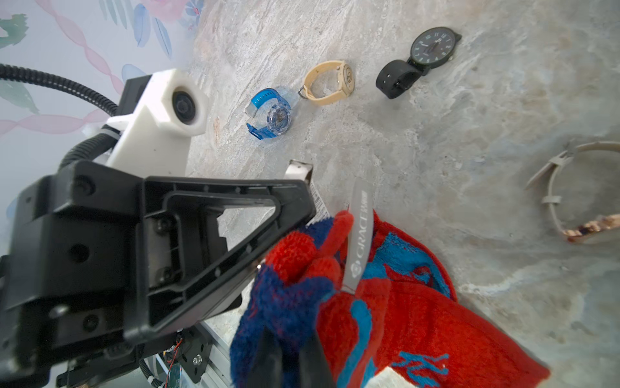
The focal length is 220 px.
Does moving the blue watch @ column 278, row 116 a short way to the right in the image take it farther from the black watch @ column 433, row 46?
no
Which sideways nudge to the black watch @ column 433, row 46 is the risky one with the blue watch @ column 278, row 116 nearby, left or right from the camera's view?
left
